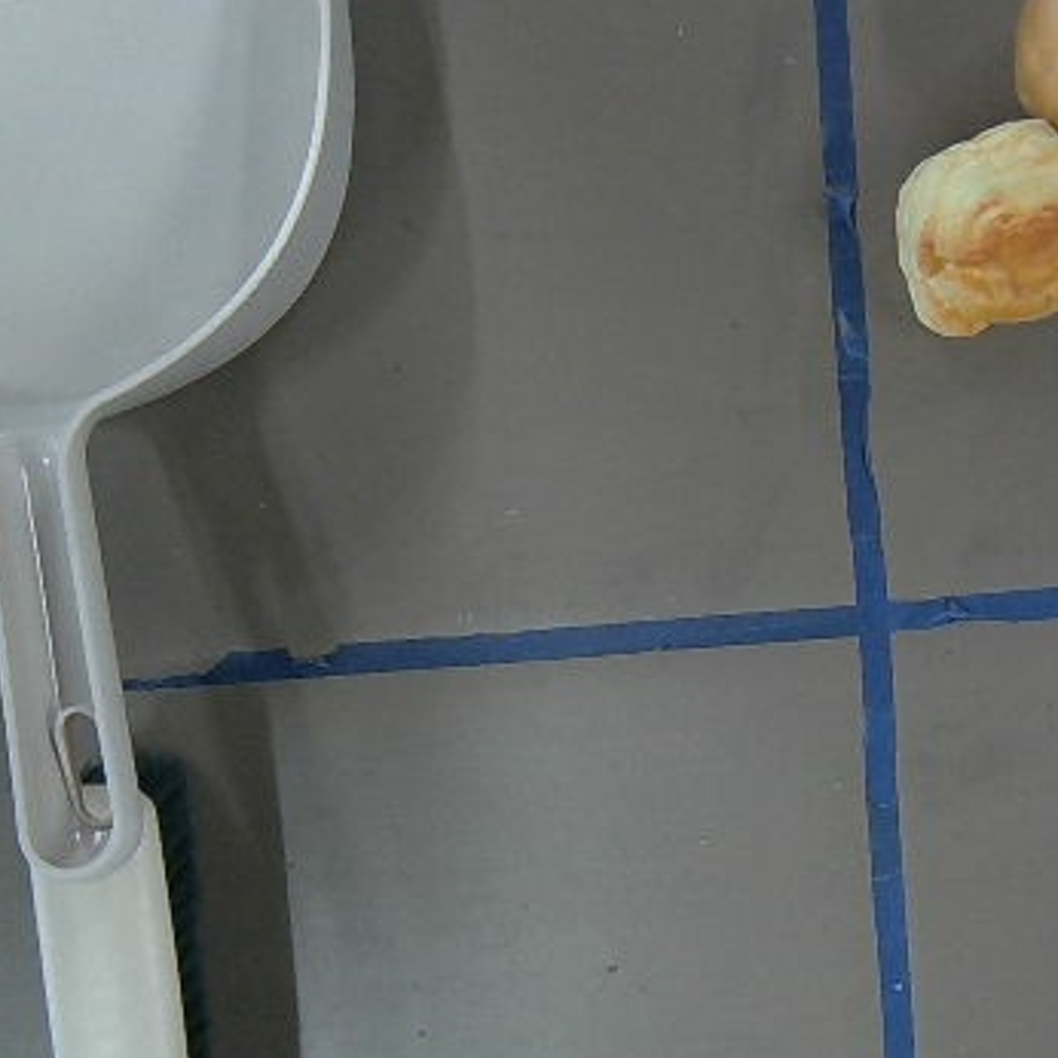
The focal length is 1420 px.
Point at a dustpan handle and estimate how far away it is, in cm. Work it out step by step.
Position in the image: (32, 481)
Endpoints: (20, 438), (83, 877)
Size in pixels = √((83 - 20)² + (877 - 438)²) = 443 px
Actual size ≈ 12.5 cm
Distance from the camera = focal length · actual size / size in pixels = 1420 · 12.5 / 443 = 40.1 cm
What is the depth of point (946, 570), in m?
0.455
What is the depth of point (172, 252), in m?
0.453
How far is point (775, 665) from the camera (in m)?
0.460
